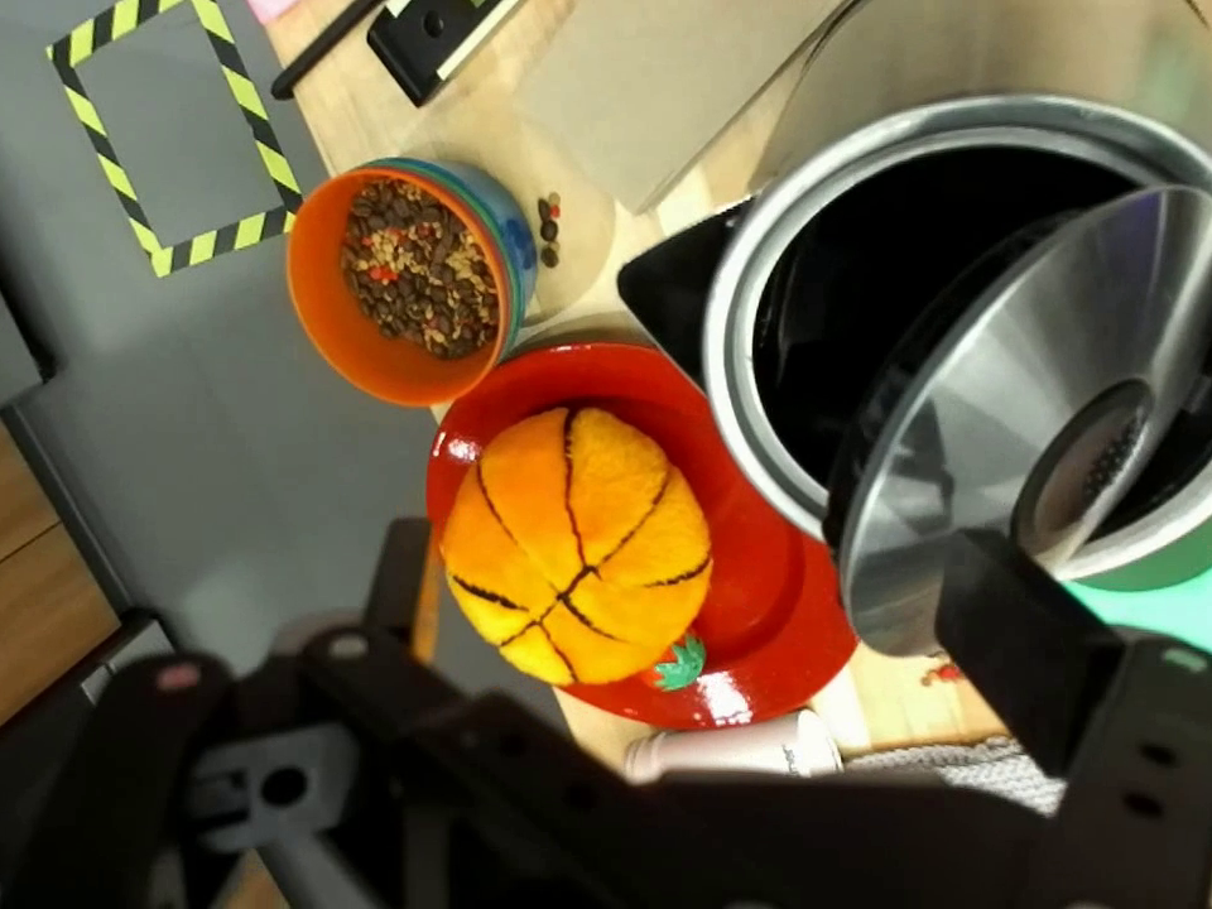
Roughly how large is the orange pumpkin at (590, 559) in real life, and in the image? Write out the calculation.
Real size ~ 13.5 cm
Edge pixels: (480, 460), (678, 638)
Size in pixels = sqrt((678 - 480)**2 + (638 - 460)**2) = 266 px
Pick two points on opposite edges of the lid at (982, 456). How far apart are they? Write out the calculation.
Real size ~ 9.6 cm
Edge pixels: (853, 625), (1188, 188)
Size in pixels = sqrt((1188 - 853)**2 + (625 - 188)**2) = 551 px
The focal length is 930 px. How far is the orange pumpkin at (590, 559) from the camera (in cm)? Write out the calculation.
Distance = focal length * real size / size in pixels = 930 * 13.5 / 266 = 47.2 cm
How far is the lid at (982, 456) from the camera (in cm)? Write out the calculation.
Distance = focal length * real size / size in pixels = 930 * 9.6 / 551 = 16.2 cm
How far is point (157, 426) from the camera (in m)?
2.248
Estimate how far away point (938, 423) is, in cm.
15.6
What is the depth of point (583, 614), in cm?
45.4
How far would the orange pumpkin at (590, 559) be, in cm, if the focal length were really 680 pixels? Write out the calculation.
Distance = focal length * real size / size in pixels = 680 * 13.5 / 266 = 34.5 cm
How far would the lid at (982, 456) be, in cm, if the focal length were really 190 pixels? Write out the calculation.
Distance = focal length * real size / size in pixels = 190 * 9.6 / 551 = 3.3 cm
